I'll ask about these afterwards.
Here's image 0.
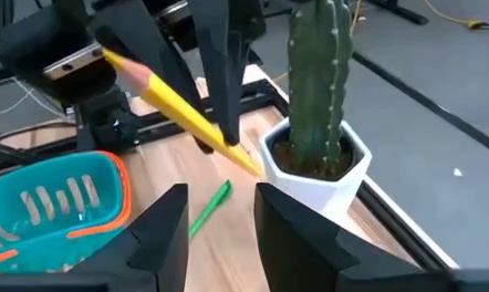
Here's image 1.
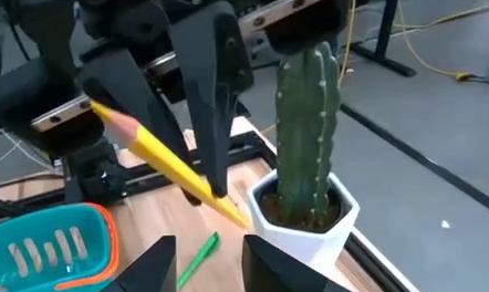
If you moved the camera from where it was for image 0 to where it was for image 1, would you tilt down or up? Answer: up
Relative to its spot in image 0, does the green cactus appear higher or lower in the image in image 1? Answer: lower
